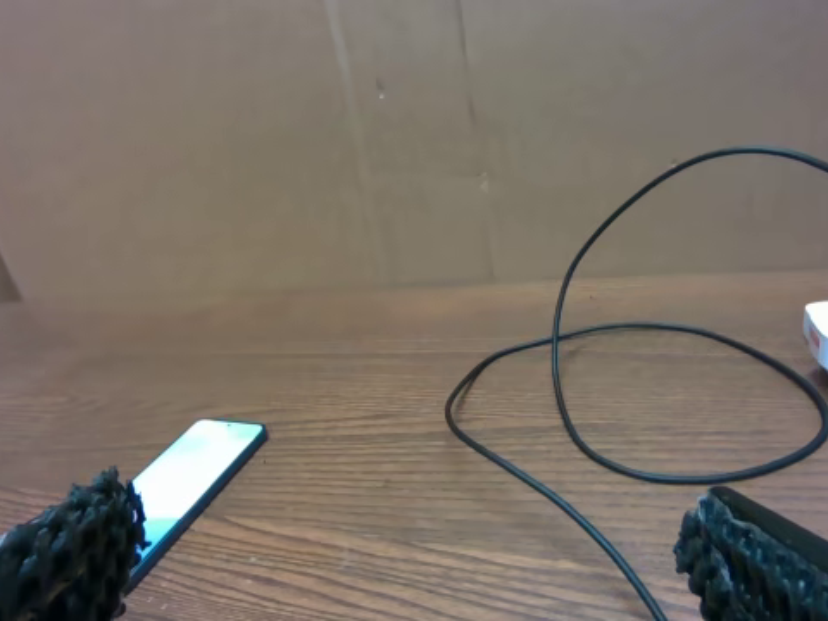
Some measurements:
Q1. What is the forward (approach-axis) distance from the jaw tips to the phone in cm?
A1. approx. 24.9cm

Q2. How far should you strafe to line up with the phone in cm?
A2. 17.8cm to the left

